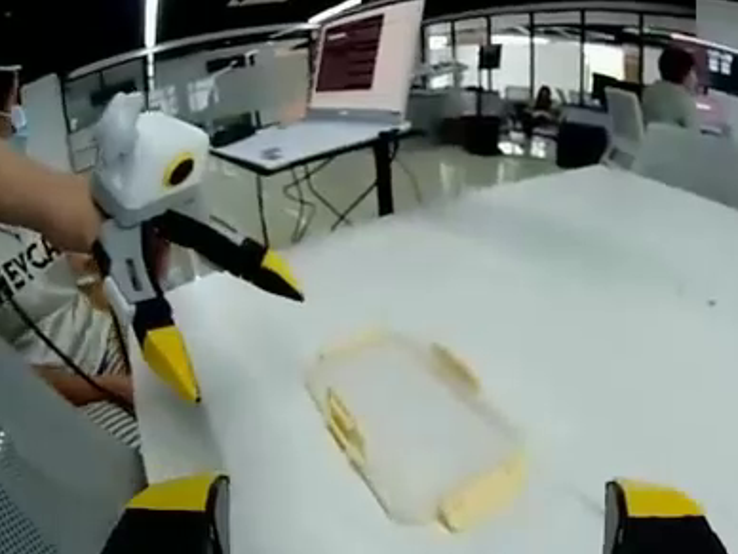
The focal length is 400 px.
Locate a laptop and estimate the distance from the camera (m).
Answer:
(364, 63), 0.694 m

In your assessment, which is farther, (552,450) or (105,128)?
(552,450)

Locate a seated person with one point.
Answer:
(12, 292)

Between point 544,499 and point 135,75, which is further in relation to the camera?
point 135,75

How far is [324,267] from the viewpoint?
53.5 cm

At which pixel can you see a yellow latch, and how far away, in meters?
(480, 497), 0.219 meters

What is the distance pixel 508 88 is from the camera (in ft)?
16.351

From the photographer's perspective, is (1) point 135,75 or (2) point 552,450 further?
(1) point 135,75

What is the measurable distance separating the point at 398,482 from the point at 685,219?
76.4cm

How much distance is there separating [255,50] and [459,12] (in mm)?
2982

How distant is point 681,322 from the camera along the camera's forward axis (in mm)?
344

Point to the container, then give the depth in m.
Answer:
(411, 415), 0.290 m

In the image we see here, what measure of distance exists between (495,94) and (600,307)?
17.465 feet

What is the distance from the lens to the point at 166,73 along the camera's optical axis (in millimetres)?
4797

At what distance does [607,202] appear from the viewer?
70.1 centimetres

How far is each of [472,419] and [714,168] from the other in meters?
1.291

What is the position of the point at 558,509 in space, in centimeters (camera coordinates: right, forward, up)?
(11.6, 20.1, -14.4)

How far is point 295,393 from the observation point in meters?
0.326

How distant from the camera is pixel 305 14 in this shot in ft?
16.662

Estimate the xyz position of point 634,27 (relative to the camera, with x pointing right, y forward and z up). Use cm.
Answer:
(351.9, 390.0, 358.5)

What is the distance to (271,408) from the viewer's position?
0.312 m
